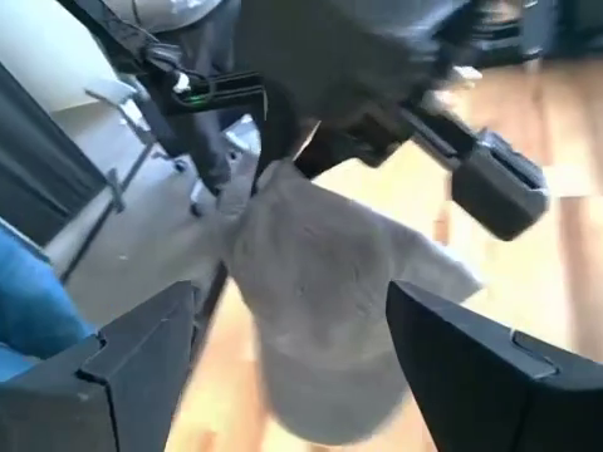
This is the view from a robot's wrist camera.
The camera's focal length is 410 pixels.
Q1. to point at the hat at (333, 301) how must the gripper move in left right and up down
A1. 1.0 inches to the right, then 2.0 inches down

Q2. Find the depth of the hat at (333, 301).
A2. around 8.0 inches

